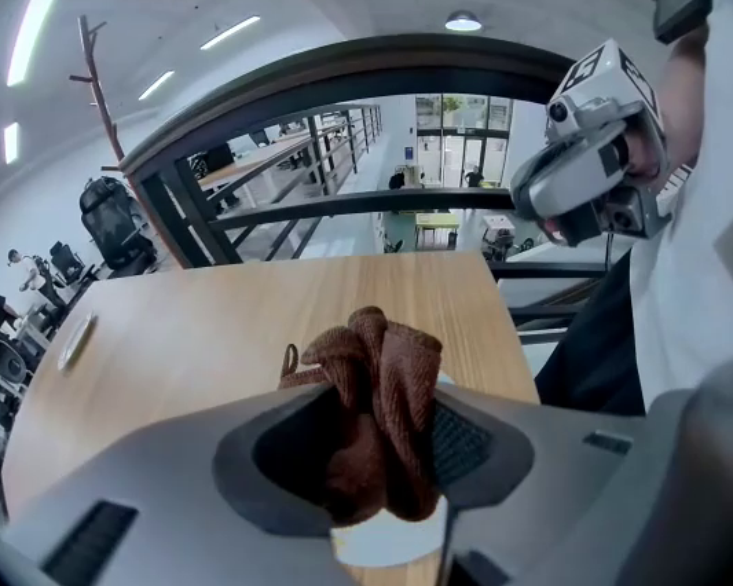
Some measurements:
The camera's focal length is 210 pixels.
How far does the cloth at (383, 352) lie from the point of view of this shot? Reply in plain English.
Roughly 90 mm from the viewpoint.
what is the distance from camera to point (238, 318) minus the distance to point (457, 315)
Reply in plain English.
Roughly 42 mm.
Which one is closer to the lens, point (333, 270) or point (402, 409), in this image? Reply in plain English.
Point (402, 409) is closest.
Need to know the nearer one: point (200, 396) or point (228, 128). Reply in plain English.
Should be point (200, 396).
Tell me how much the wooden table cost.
The photo can't show its price.
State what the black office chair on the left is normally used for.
It is normally used for sitting on, for example while working at a desk.
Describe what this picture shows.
A gripper holds a brown cloth over a wooden table beside a dark railing, with a person holding another device on the right and an open office space in the background.
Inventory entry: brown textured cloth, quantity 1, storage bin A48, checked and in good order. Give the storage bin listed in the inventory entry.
Bin A48
